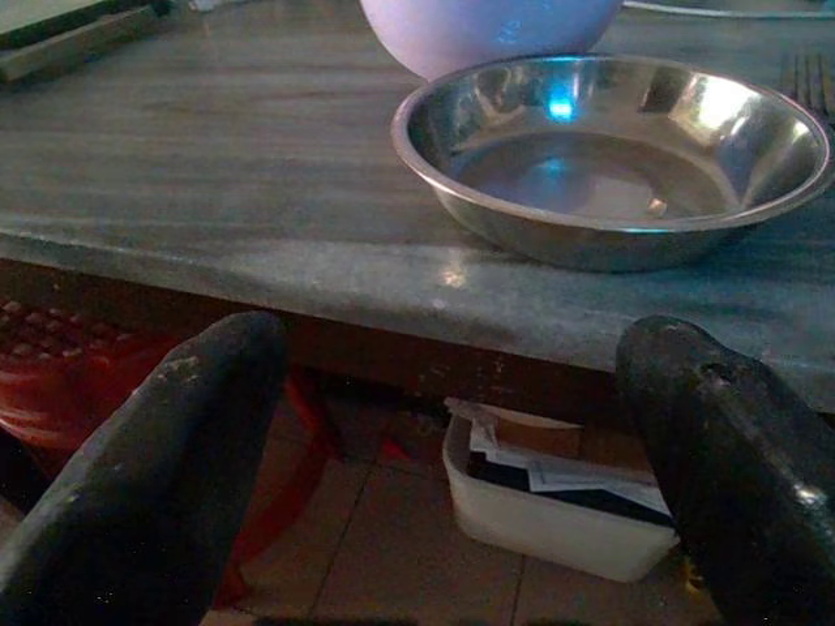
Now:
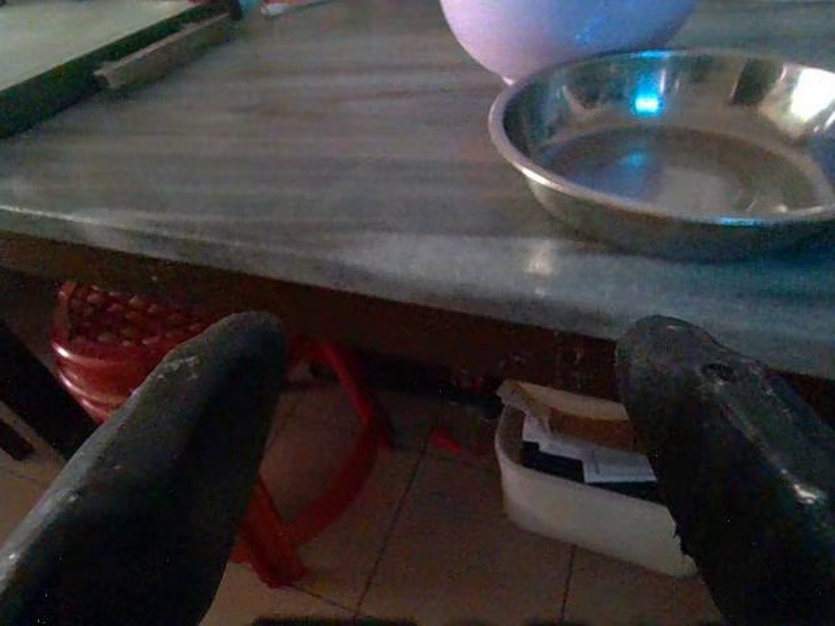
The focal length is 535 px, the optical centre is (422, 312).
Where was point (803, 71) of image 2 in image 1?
[711, 80]
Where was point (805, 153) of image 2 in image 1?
[713, 161]
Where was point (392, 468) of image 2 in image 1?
[341, 479]
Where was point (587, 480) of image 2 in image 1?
[533, 489]
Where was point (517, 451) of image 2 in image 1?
[464, 462]
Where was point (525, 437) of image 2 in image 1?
[472, 447]
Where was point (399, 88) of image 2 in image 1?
[320, 88]
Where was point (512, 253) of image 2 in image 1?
[412, 263]
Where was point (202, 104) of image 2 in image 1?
[110, 101]
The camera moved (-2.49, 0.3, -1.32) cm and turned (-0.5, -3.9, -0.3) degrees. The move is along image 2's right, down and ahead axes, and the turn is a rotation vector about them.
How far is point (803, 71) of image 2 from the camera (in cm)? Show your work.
Same point in image 1: (711, 80)
Lens distortion: small
With the camera's turn undone = (711, 80) rotated by (0.5, 3.9, 0.3) degrees = (762, 66)
Parallax in x = 762 - 803 = -41 px
Pixels from centre = 762 - 422 = 340 px
Depth = (focal length * move right - pixels from centre * move ahead) / parallax = (535 * (-2.49) - 340 * (-1.32)) / (-41) = (-1332.15 - (-448.8)) / (-41) = -883.35 / (-41) = 21.5 cm
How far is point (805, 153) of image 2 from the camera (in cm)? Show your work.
Same point in image 1: (713, 161)
Lens distortion: small
With the camera's turn undone = (713, 161) rotated by (0.5, 3.9, 0.3) degrees = (764, 151)
Parallax in x = 764 - 805 = -41 px
Pixels from centre = 764 - 422 = 342 px
Depth = (focal length * move right - pixels from centre * move ahead) / parallax = (535 * (-2.49) - 342 * (-1.32)) / (-41) = (-1332.15 - (-451.44)) / (-41) = -880.71 / (-41) = 21.5 cm
